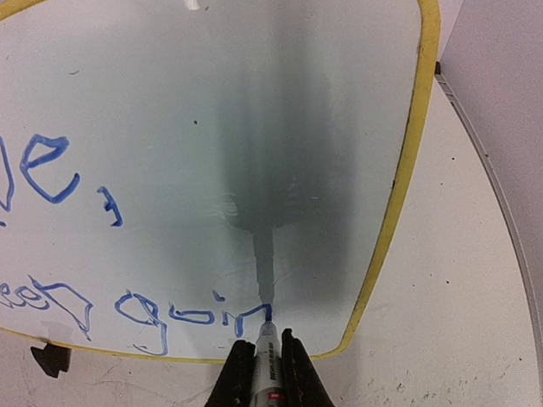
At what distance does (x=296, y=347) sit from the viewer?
8.1cm

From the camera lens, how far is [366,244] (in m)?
0.11

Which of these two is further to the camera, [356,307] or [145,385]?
[145,385]

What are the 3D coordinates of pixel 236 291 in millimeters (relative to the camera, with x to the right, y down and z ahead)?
(-16, 39, 128)

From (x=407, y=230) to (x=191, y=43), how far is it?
24.4 cm

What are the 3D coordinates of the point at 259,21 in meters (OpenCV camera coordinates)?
(-0.003, -0.045, 0.064)

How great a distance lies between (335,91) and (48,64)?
0.08 meters

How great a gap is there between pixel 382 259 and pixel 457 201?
20.9 cm

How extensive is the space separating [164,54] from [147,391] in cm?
22.5

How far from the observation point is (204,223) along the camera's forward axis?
0.10m

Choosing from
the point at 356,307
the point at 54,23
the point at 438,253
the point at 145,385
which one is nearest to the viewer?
the point at 54,23

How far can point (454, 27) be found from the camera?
343 mm

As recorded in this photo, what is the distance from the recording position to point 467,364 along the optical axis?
18.7cm

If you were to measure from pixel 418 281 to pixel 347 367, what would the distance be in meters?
0.09

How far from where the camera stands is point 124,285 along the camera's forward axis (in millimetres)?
125

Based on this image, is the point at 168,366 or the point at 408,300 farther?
the point at 408,300

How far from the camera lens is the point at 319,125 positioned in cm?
8.2

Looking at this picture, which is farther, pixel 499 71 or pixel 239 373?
pixel 499 71

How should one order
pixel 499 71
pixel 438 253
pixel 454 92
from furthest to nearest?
pixel 454 92, pixel 499 71, pixel 438 253

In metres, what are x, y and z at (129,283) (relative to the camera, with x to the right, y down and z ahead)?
(-0.065, 0.037, 0.123)

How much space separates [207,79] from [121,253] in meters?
0.08

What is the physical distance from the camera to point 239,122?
0.08 m

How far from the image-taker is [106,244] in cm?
10.8
